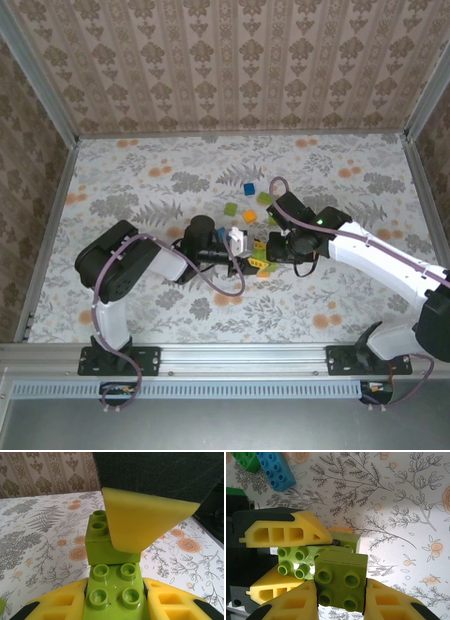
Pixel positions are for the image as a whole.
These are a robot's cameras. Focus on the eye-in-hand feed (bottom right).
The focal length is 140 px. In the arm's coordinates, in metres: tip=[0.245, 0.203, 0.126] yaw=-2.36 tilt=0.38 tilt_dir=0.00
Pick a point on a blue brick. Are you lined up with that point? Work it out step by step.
Blue brick: at (275, 473)
Spot straight below the gripper: (340, 588)
Offset right in the picture: about -0.122 m
Offset up in the picture: about 0.110 m
Picture right, in the arm's axes = (cos(yaw), sin(yaw)) = (cos(-2.36), sin(-2.36)) = (-0.710, -0.704)
Picture up, in the arm's axes = (-sin(yaw), cos(yaw)) = (0.704, -0.710)
Move = offset right * picture right + offset up * picture up = -0.122 * (-0.710, -0.704) + 0.110 * (0.704, -0.710) = (0.164, 0.008) m
Goal = tip + move = (0.245, 0.203) + (0.164, 0.008) = (0.409, 0.211) m
Distance to move = sqrt(0.164^2 + 0.008^2) = 0.164 m
Lined up (within 0.02 m)? 0.164 >= 0.02, so no
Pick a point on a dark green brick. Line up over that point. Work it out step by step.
Dark green brick: at (245, 461)
Spot straight below the gripper: (340, 588)
Offset right in the picture: about -0.173 m
Offset up in the picture: about 0.131 m
Picture right, in the arm's axes = (cos(yaw), sin(yaw)) = (cos(-2.36), sin(-2.36)) = (-0.710, -0.704)
Picture up, in the arm's axes = (-sin(yaw), cos(yaw)) = (0.704, -0.710)
Move = offset right * picture right + offset up * picture up = -0.173 * (-0.710, -0.704) + 0.131 * (0.704, -0.710) = (0.215, 0.029) m
Goal = tip + move = (0.245, 0.203) + (0.215, 0.029) = (0.460, 0.232) m
Distance to move = sqrt(0.215^2 + 0.029^2) = 0.217 m
Already lined up (within 0.02 m)? 0.217 >= 0.02, so no
